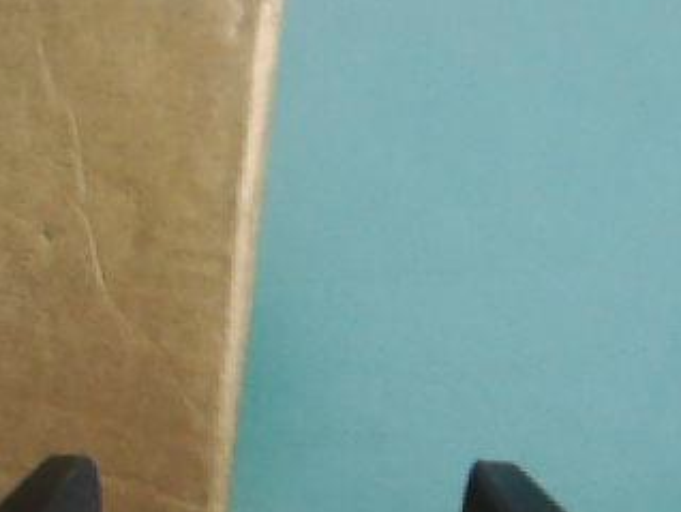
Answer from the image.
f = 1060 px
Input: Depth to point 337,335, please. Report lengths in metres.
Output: 0.266 m.
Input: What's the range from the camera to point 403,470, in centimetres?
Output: 26.9 cm.
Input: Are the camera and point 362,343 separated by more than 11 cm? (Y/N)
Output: Y.
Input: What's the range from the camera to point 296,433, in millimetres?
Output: 264 mm.
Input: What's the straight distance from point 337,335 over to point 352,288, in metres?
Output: 0.012 m.
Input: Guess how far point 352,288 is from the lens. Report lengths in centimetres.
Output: 26.7 cm.
